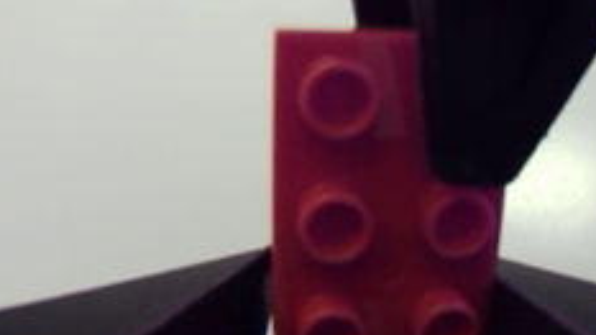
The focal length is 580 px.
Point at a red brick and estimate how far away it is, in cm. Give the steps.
Position in the image: (382, 244)
Opposite edges: (273, 236), (498, 239)
Apparent size = √((498 - 273)² + (239 - 236)²) = 225 px
Actual size ≈ 3.0 cm
Depth = focal length · actual size / apparent size = 580 · 3.0 / 225 = 7.7 cm
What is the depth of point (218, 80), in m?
0.34
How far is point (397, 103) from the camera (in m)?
0.07
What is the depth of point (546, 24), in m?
0.06
